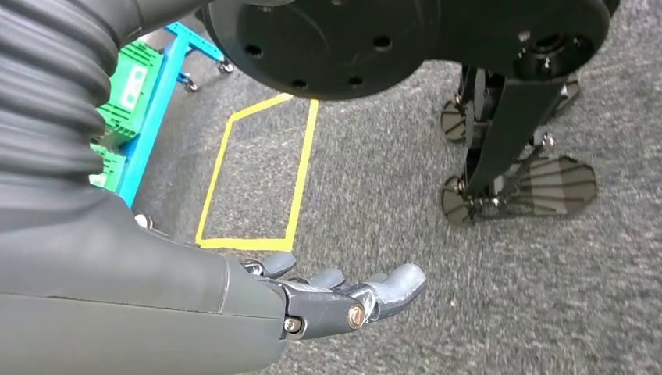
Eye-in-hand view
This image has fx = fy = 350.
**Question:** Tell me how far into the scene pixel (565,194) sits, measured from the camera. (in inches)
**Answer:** 24.7 in.

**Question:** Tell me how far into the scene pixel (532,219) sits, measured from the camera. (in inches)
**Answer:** 25.9 in.

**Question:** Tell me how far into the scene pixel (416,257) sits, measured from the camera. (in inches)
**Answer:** 31.1 in.

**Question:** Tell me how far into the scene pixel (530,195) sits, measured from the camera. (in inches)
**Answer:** 26.0 in.

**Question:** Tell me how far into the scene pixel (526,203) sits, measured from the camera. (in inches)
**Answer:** 26.0 in.

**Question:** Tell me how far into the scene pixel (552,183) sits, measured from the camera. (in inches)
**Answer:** 25.4 in.

